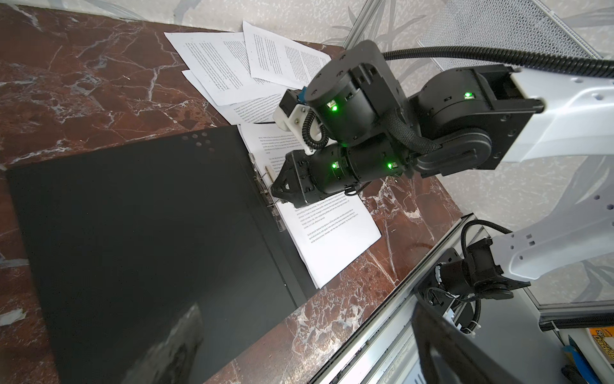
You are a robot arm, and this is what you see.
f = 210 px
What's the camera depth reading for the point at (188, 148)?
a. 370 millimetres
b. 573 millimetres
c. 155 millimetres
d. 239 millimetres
a. 370 millimetres
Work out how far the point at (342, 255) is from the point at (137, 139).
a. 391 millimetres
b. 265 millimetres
a. 391 millimetres
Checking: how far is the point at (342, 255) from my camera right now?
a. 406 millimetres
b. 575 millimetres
a. 406 millimetres
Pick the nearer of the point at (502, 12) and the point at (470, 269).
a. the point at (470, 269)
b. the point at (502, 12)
a. the point at (470, 269)
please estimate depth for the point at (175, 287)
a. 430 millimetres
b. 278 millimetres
b. 278 millimetres
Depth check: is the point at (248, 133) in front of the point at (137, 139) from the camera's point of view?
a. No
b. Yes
a. No
